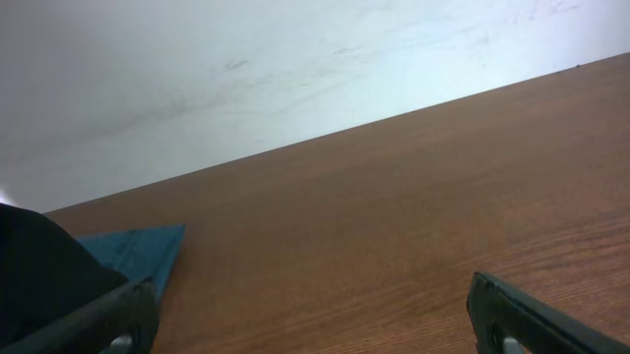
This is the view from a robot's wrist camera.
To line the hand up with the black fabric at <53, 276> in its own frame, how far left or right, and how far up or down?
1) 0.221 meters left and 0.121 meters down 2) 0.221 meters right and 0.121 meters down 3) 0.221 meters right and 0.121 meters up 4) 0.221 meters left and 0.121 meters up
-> 1)
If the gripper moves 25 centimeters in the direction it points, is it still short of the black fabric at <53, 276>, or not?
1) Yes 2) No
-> 2)
